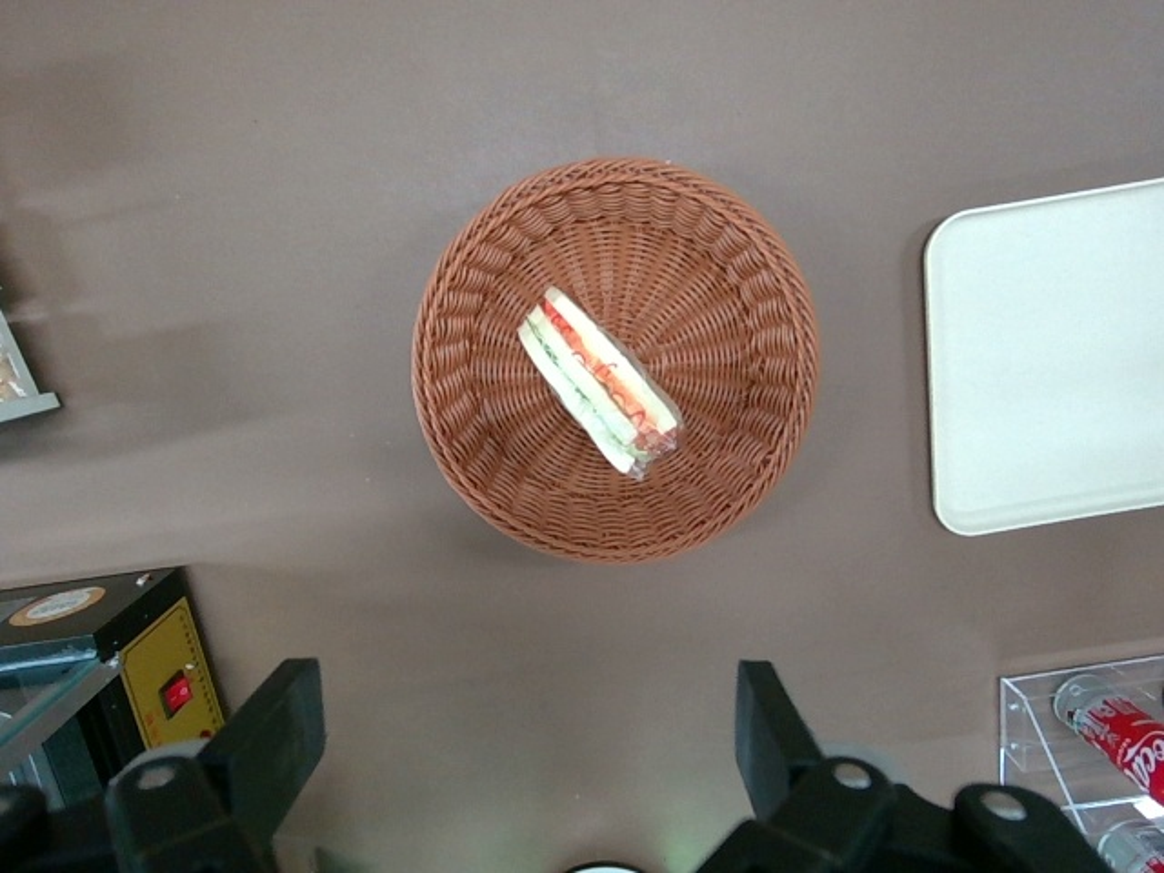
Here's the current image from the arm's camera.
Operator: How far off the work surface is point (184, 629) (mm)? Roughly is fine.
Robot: 30 mm
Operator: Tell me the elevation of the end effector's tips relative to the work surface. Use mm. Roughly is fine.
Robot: 411 mm
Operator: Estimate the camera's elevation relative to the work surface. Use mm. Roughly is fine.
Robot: 556 mm
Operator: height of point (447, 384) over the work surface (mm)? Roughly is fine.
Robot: 38 mm
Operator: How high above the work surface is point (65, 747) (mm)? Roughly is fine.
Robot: 155 mm
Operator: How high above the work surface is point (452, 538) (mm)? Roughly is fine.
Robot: 0 mm
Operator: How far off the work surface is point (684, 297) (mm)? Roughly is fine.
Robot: 16 mm
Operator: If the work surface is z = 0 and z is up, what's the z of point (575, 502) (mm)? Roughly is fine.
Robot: 17 mm
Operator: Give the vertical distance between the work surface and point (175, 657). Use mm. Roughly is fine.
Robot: 54 mm
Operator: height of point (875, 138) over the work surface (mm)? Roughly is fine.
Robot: 0 mm
